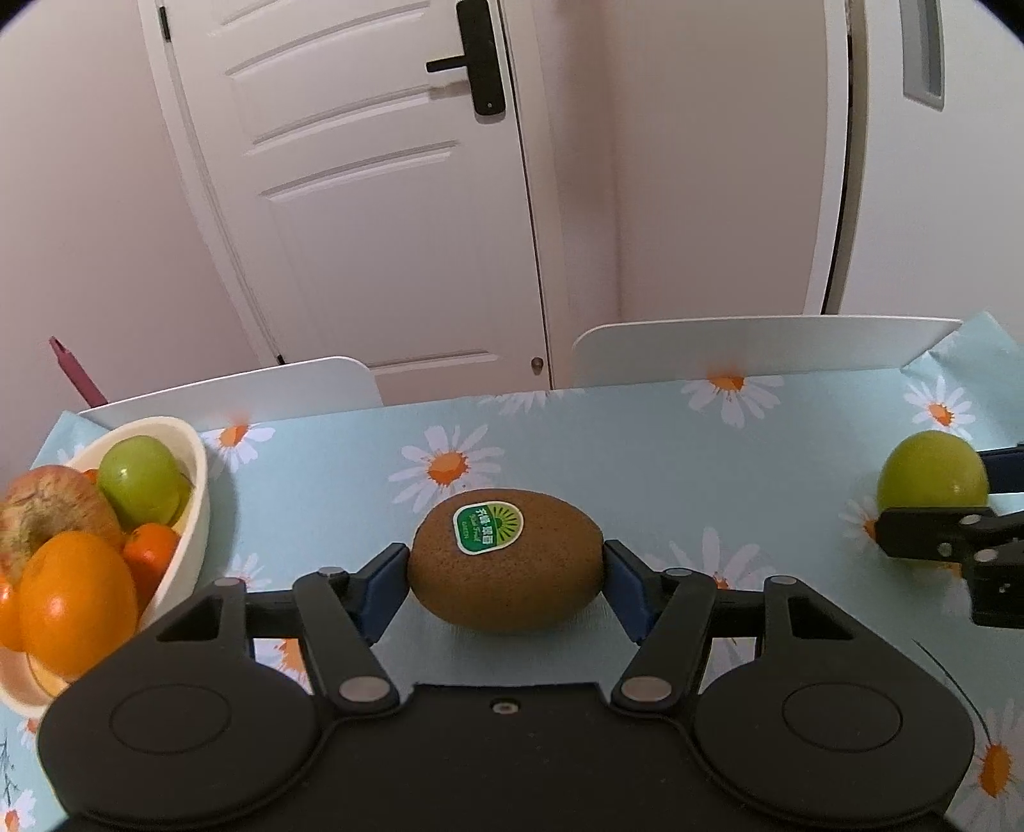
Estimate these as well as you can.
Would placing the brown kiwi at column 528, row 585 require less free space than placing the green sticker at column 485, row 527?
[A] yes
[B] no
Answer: B
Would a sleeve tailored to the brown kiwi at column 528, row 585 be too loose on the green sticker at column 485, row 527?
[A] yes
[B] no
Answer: A
